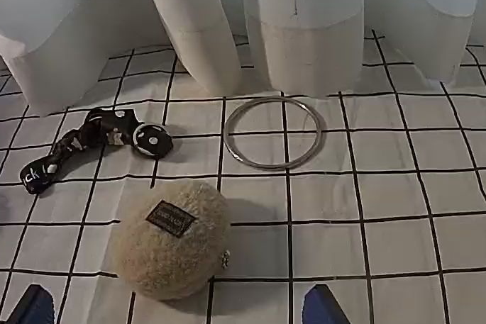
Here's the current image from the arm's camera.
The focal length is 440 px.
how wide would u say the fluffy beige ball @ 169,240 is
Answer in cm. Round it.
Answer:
7 centimeters
